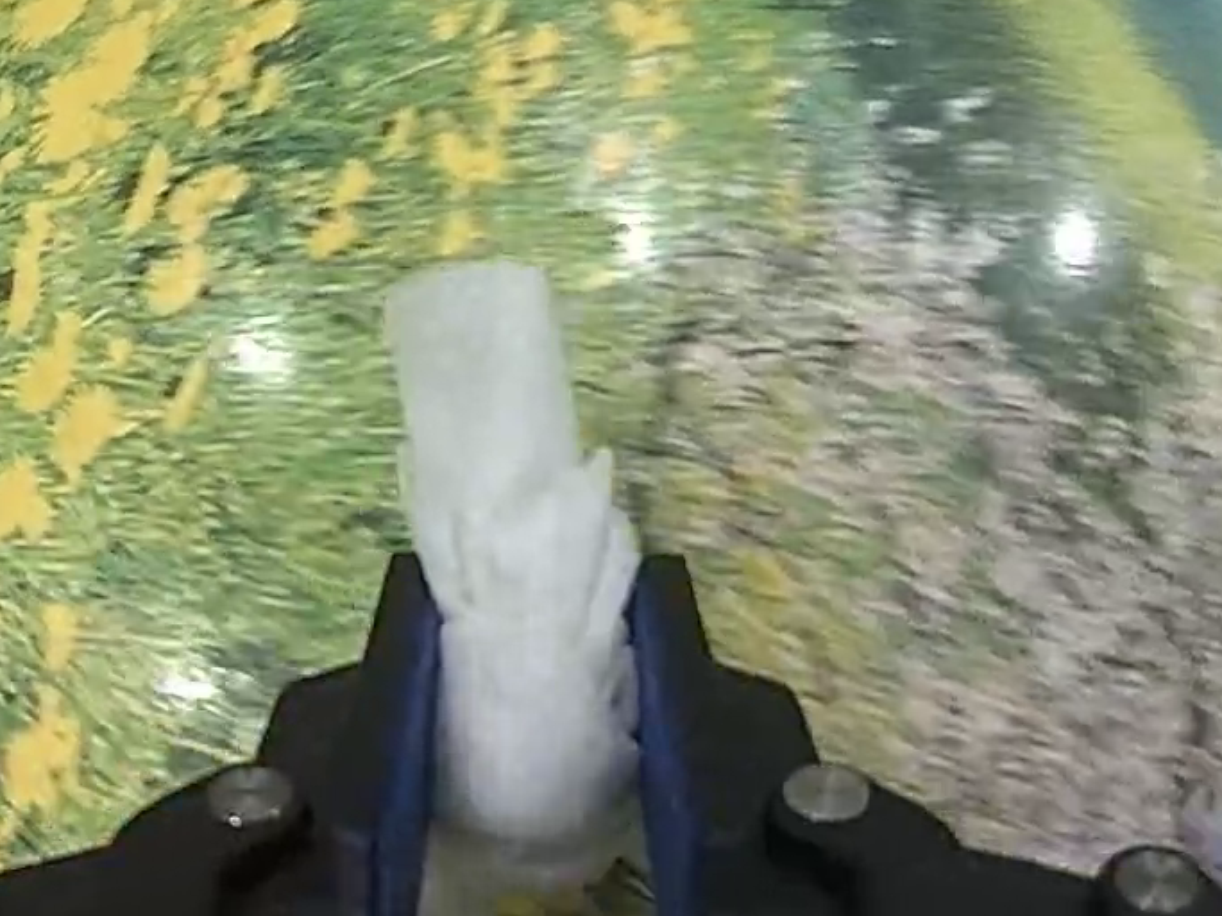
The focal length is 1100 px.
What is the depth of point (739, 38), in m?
0.219
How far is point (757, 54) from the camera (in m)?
0.216
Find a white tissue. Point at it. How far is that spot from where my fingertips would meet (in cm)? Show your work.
Where the fingertips would meet: at (537, 586), depth ≈ 13.1 cm
White tissue: at (519, 526), depth ≈ 10.8 cm
Forward = object depth - fingertip depth = 10.8 - 13.1 = -2.3 cm
Right of the fingertips ≈ -0.2 cm
Down from the fingertips ≈ -1.2 cm
Distance = √(forward² + right² + down²) = √((-2.3)² + (-0.2)² + (-1.2)²) = 2.6 cm
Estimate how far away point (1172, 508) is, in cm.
14.8
